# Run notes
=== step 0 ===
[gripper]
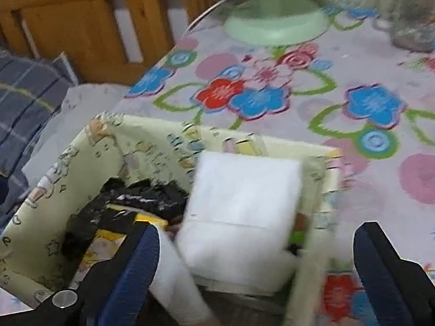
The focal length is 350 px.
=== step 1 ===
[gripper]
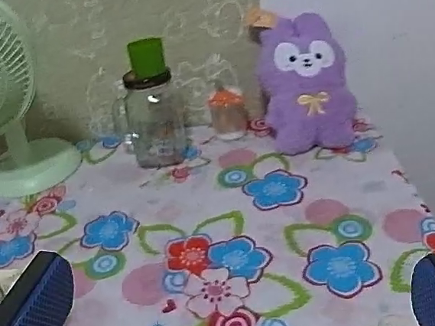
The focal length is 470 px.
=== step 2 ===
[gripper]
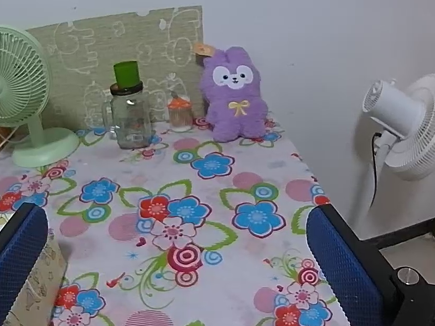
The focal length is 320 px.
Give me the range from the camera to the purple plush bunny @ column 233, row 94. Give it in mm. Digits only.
693
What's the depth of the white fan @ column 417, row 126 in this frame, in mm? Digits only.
639
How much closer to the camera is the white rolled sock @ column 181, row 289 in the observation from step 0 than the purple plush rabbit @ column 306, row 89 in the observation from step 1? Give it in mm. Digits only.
504
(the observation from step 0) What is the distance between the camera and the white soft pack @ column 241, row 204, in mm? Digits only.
203
